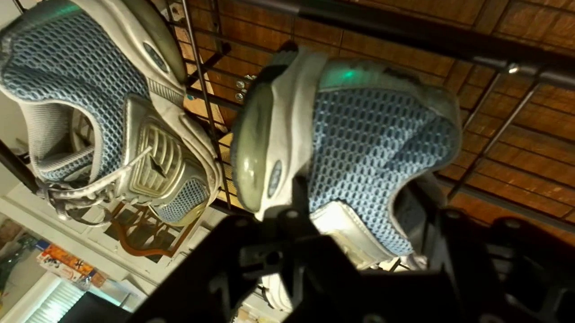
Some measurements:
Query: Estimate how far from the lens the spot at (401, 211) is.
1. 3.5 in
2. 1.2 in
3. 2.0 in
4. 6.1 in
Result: 4
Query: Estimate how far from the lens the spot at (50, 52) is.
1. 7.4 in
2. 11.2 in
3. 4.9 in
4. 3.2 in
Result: 1
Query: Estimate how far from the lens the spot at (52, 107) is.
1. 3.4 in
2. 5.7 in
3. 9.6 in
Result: 3
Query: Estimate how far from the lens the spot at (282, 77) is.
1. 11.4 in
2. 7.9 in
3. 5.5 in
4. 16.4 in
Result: 3
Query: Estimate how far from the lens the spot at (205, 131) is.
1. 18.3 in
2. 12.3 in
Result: 2
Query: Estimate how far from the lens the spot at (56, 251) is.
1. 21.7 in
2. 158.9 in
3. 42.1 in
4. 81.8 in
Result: 4
